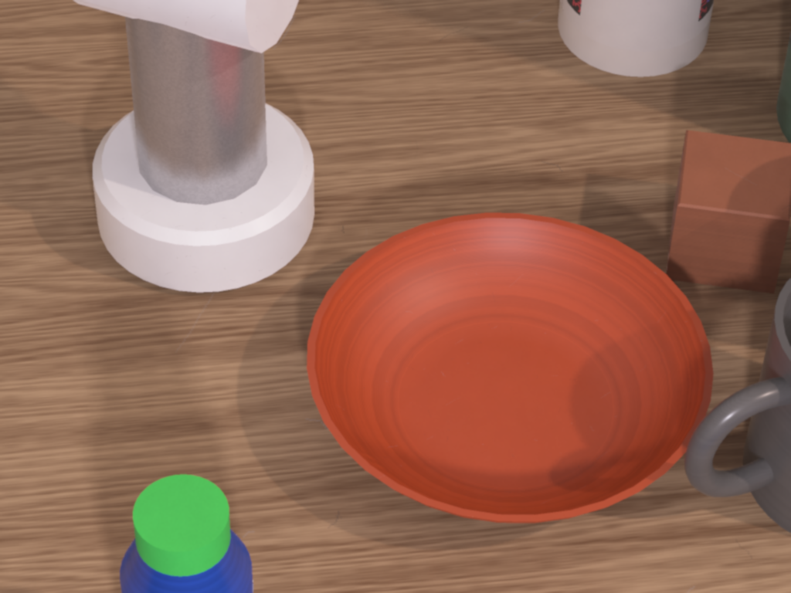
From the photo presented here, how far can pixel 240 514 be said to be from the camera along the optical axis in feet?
2.668

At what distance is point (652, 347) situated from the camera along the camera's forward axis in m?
0.853

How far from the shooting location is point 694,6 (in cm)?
96.0

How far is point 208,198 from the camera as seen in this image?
0.870 meters

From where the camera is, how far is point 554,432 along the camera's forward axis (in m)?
0.837

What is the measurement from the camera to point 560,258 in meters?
0.877

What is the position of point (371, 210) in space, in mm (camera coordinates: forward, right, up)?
(921, -10, 36)

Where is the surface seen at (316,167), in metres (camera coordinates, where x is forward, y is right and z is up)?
(0.937, -0.034, 0.055)

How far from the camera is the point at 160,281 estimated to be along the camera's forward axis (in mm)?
882

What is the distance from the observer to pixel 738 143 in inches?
34.98

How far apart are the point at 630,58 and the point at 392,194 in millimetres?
131

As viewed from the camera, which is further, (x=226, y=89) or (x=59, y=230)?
(x=59, y=230)

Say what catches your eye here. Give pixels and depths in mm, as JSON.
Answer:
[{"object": "mug", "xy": [762, 432], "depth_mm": 800}]

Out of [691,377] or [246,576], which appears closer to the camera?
[246,576]

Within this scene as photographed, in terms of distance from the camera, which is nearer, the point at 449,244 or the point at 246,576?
the point at 246,576

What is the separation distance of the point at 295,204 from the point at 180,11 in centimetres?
11.8

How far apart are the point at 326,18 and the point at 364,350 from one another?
0.212 m

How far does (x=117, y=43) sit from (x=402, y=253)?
0.655 ft
